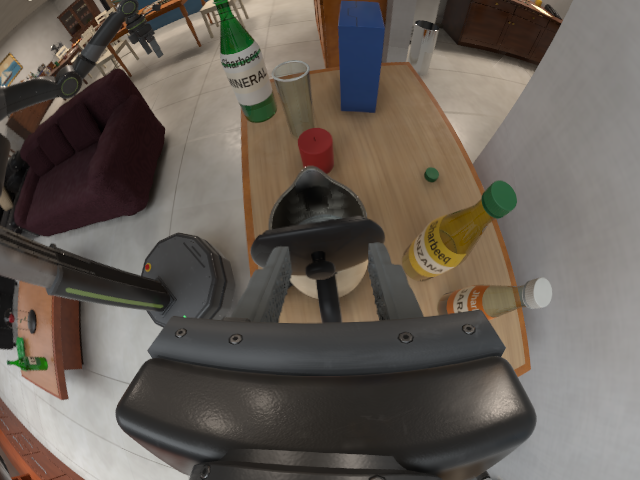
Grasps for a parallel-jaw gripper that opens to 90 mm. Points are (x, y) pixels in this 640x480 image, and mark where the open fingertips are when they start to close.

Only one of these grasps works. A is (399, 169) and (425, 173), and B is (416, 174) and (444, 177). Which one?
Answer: B

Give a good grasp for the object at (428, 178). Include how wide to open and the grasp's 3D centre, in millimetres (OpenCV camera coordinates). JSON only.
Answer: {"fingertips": [[421, 170], [440, 183]], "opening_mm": 53, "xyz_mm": [248, -142, 516]}

